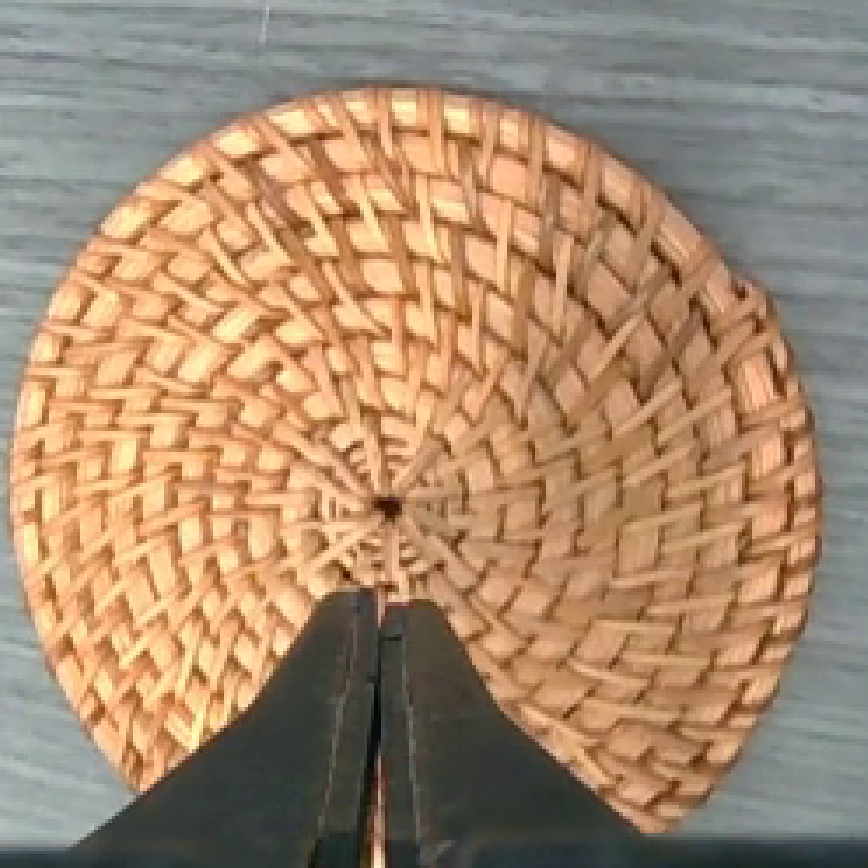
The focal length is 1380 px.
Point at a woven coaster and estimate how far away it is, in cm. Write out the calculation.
Position in the image: (397, 344)
Endpoints: (18, 416), (817, 482)
Span in the image = sqrt((817 - 18)^2 + (482 - 416)^2) = 802 px
True span: about 10.4 cm
Depth = focal length * true span / span in the image = 1380 * 10.4 / 802 = 17.9 cm
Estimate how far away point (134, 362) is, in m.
0.181
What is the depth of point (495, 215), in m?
0.166
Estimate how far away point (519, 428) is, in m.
0.168
